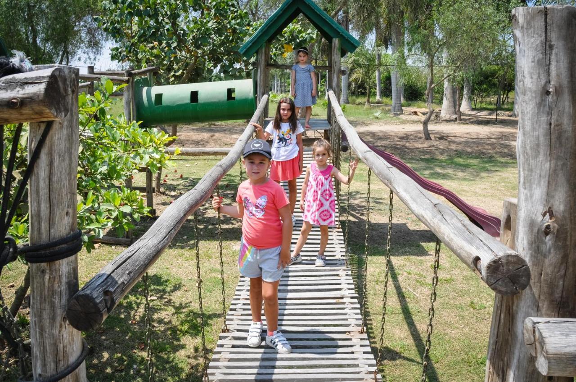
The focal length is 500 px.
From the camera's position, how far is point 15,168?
146 inches

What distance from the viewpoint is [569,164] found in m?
2.01

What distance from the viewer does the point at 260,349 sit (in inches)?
146

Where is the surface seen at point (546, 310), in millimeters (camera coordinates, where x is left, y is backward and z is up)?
(-1027, -1990, -475)

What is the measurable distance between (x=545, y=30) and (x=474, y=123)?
23815mm

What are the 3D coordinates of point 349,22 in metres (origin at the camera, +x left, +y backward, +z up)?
(-3.60, -29.34, 9.89)

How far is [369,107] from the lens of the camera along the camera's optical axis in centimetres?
3241

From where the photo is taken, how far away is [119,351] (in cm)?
473

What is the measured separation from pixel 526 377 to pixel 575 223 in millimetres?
652

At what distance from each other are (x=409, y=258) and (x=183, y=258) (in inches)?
132

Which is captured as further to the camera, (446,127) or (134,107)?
(446,127)

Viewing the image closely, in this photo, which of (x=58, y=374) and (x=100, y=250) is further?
(x=100, y=250)

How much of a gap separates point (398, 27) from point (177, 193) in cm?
1974

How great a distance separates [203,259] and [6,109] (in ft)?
18.8

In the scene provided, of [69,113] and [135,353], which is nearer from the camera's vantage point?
[69,113]

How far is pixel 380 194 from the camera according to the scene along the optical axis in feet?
37.1

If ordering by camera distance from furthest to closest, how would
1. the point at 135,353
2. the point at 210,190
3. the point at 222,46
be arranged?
the point at 222,46 → the point at 135,353 → the point at 210,190

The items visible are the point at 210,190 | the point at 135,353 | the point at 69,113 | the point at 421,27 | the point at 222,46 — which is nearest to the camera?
the point at 69,113

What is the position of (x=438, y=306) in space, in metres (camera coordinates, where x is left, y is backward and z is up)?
(-1.76, -5.86, -1.36)

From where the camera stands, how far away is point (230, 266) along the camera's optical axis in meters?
7.02

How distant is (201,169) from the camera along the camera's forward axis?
44.9ft

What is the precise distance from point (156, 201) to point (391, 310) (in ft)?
19.2

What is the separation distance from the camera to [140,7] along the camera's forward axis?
10.4m
